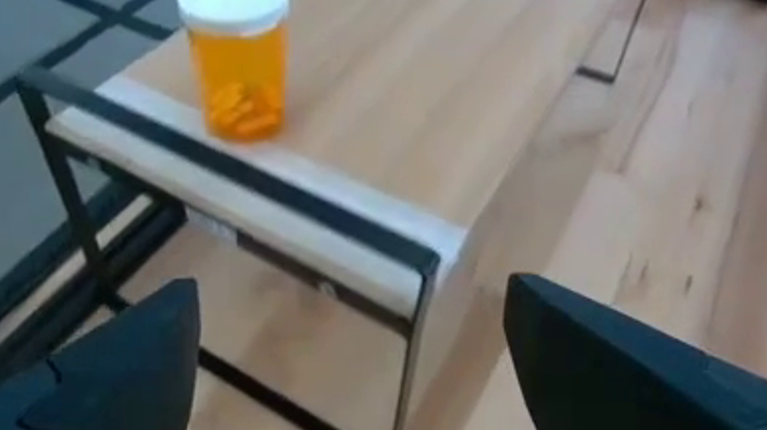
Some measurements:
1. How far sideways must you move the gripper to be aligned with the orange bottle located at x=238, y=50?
About 0.032 meters left, I think.
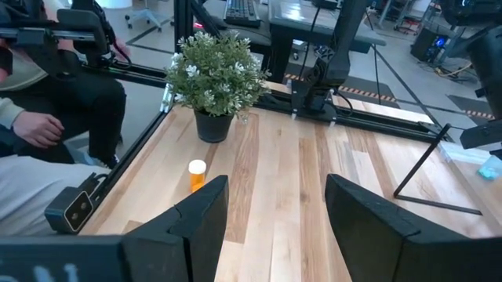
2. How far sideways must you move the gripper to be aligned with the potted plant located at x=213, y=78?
About 0.081 meters left, I think.
